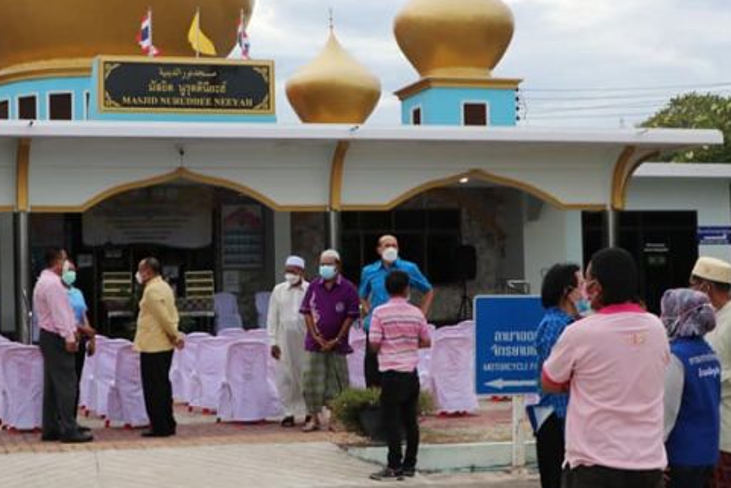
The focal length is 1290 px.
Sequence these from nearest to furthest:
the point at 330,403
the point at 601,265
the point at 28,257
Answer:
the point at 601,265
the point at 330,403
the point at 28,257

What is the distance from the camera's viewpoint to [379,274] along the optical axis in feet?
33.7

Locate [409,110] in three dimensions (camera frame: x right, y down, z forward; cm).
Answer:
(91, -278, 2685)

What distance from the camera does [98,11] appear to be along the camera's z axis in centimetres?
2252

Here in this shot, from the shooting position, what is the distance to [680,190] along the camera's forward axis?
25818 mm

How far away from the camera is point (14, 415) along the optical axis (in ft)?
36.6

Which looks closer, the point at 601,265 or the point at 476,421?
the point at 601,265

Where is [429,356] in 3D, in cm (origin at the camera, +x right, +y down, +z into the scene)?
(62, 110, 1269)

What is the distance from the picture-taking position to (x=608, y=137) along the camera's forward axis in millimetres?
20184

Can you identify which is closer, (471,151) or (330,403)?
(330,403)

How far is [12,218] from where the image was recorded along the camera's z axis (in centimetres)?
2150

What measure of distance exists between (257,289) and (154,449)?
13402 mm

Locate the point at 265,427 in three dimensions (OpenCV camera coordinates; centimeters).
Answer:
(-91, 167, 1160)

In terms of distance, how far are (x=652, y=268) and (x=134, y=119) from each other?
11502mm

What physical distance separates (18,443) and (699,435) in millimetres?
6774

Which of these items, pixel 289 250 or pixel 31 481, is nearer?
pixel 31 481

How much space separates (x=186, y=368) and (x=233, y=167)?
21.1ft

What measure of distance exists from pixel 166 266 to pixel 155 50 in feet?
12.4

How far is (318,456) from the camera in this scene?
9.62 m

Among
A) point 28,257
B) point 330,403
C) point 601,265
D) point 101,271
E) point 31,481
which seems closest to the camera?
point 601,265

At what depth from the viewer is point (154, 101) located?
1937cm

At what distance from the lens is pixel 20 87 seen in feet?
74.8

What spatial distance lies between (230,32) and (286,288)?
13900 millimetres
